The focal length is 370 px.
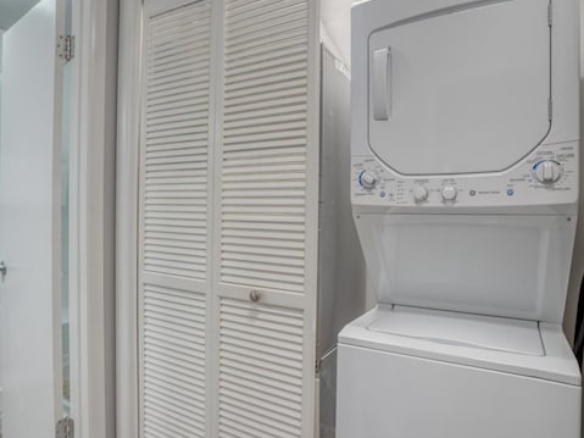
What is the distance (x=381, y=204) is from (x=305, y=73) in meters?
0.51

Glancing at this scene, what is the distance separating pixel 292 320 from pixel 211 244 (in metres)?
0.41

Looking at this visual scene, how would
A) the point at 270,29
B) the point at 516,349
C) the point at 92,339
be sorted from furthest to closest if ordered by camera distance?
the point at 92,339
the point at 270,29
the point at 516,349

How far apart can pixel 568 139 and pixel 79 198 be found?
164 cm

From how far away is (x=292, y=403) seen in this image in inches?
47.8

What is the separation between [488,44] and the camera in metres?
0.91

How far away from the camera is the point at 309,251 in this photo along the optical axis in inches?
46.9

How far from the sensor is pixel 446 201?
3.12ft

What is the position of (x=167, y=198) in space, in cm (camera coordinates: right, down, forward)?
(-51, -8, 148)

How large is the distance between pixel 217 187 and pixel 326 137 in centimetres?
43

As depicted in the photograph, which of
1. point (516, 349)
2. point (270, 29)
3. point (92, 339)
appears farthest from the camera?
point (92, 339)

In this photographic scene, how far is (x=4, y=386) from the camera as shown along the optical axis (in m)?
1.86

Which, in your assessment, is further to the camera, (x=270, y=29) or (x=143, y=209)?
(x=143, y=209)

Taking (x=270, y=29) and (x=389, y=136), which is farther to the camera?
(x=270, y=29)

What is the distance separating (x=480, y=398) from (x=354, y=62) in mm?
909

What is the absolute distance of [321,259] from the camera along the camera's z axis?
1.24 meters

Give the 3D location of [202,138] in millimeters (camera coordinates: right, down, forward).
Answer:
(-343, -309, 1394)

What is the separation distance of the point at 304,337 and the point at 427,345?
0.41 m

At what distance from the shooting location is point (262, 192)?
1.27m

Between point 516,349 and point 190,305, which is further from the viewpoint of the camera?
point 190,305

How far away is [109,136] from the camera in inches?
61.6

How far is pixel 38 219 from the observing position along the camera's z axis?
1.58 m

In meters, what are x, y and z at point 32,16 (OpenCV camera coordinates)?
(-1.21, -0.94, 1.65)
